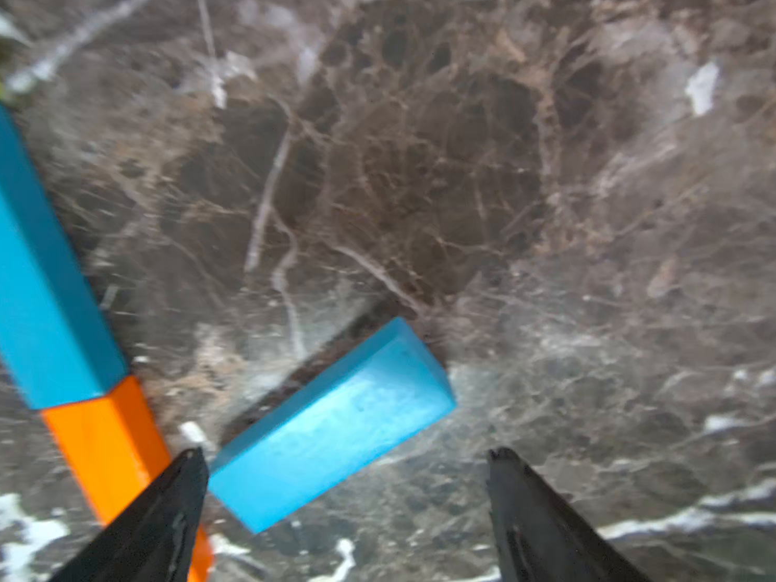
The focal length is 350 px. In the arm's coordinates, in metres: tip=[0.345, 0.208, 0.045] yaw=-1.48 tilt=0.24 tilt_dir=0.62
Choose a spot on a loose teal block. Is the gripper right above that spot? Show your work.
Loose teal block: at (330, 422)
Where the gripper would land: (352, 427)
Error right in the picture ≈ -0.007 m
Error up in the picture ≈ 0.002 m
Picture right, in the arm's axes = (cos(yaw), sin(yaw)) = (cos(-1.48), sin(-1.48)) = (0.091, -0.996)
Picture up, in the arm's axes = (-sin(yaw), cos(yaw)) = (0.996, 0.091)
Move = error right × picture right + error up × picture up = -0.007 × (0.091, -0.996) + 0.002 × (0.996, 0.091) = (0.001, 0.007) m
Target = tip + move = (0.345, 0.208) + (0.001, 0.007) = (0.346, 0.215) m
Length of the move = √(0.001² + 0.007²) = 0.007 m
Lined up (within 0.02 m)? 0.007 < 0.02, so yes
